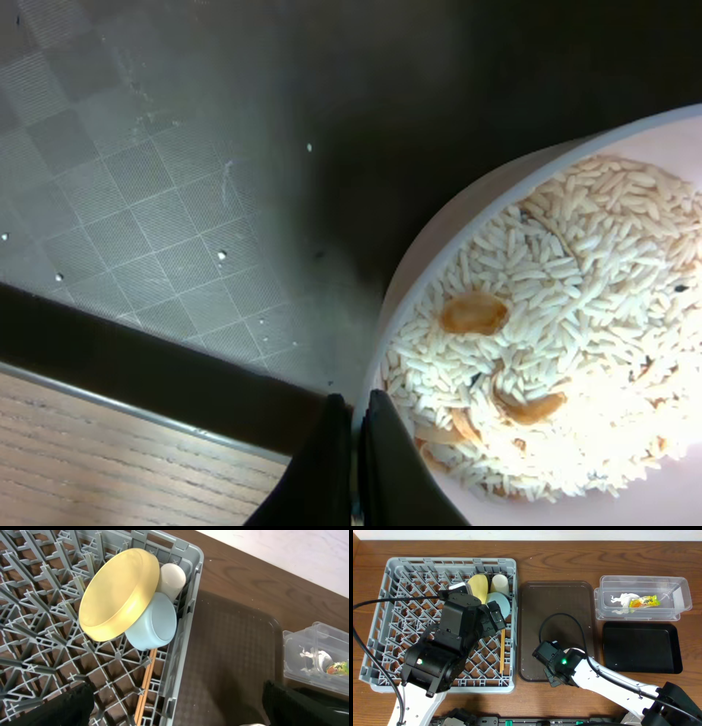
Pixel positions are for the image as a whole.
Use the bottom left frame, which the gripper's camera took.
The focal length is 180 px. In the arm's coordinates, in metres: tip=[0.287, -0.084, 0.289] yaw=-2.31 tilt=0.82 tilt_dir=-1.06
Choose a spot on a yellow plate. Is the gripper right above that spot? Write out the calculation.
Yellow plate: pixel (118, 592)
Going straight down, the gripper lands at: (128, 686)
Gap right in the picture ≈ -0.039 m
Gap up in the picture ≈ 0.141 m
Picture right, in the arm's axes = (cos(yaw), sin(yaw)) = (cos(-2.31), sin(-2.31)) = (-0.674, -0.739)
Picture up, in the arm's axes = (-sin(yaw), cos(yaw)) = (0.739, -0.674)
Move = gap right × picture right + gap up × picture up = -0.039 × (-0.674, -0.739) + 0.141 × (0.739, -0.674) = (0.130, -0.066) m
New position = tip + move = (0.287, -0.084) + (0.130, -0.066) = (0.417, -0.150) m
Length of the move = √(0.130² + (-0.066)²) = 0.146 m
Lined up (within 0.02 m)? 0.146 ≥ 0.02, so no
